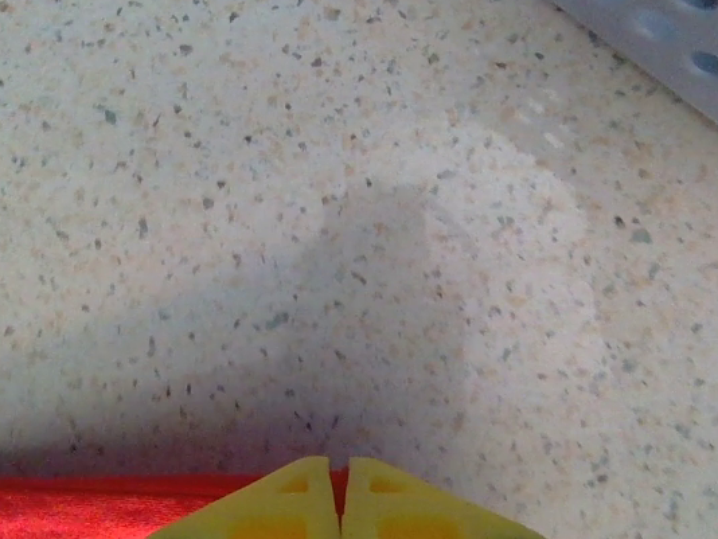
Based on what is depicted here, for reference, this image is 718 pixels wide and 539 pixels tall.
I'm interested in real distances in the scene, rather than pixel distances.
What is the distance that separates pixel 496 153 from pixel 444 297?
41 mm

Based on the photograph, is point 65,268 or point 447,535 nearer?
point 447,535

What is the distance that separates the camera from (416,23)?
141 mm

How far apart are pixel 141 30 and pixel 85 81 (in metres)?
0.021

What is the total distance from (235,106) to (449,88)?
58mm

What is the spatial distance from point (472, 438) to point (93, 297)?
0.117 meters

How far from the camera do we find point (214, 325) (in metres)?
0.149

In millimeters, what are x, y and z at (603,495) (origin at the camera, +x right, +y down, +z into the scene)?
(70, 65, 151)

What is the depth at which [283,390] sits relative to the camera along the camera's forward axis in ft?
0.492

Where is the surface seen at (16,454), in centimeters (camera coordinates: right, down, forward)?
(-10.6, 5.7, 15.4)

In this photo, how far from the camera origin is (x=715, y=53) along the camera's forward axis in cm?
11.2

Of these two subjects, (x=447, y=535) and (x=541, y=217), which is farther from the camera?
(x=541, y=217)

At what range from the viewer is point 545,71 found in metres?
0.141

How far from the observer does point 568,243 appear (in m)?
0.145

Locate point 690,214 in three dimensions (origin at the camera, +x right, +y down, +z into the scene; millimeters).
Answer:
(88, -14, 143)

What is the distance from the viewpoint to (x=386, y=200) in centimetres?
14.5

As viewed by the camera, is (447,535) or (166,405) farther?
(166,405)

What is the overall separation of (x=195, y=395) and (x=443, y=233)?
3.35 inches

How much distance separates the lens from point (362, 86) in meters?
0.142

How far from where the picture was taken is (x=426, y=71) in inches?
5.57

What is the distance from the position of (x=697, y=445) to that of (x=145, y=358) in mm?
159
